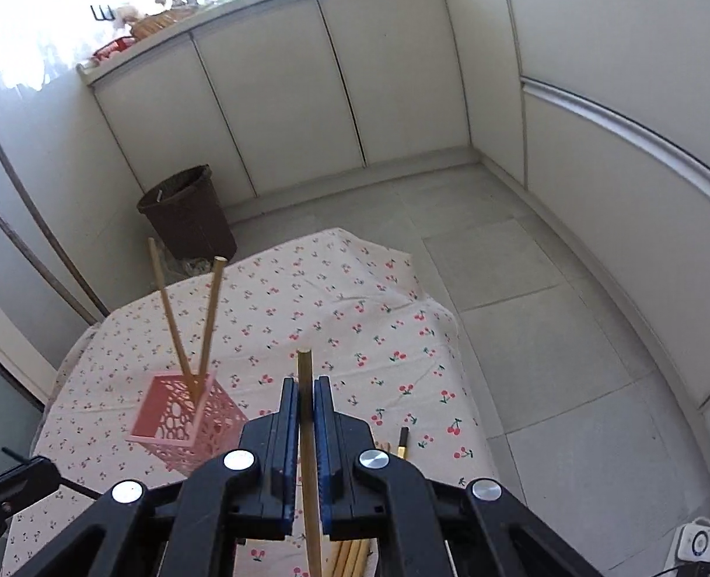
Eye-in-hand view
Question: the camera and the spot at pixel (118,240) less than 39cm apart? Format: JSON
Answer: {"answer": false}

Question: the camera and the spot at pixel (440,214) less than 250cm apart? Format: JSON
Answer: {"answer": true}

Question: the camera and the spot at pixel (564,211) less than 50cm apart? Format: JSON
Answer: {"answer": false}

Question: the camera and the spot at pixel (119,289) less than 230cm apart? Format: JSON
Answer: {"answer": true}

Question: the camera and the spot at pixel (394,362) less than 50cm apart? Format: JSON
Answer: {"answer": true}

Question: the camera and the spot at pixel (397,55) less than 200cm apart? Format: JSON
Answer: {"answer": true}

